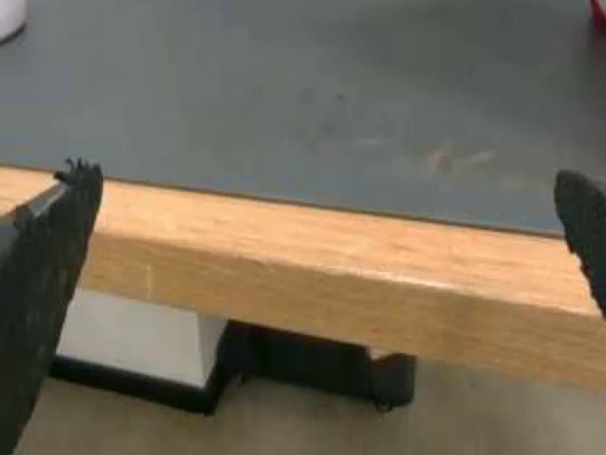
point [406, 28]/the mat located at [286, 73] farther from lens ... point [406, 28]
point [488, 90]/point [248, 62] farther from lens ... point [248, 62]
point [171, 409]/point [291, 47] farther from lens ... point [171, 409]
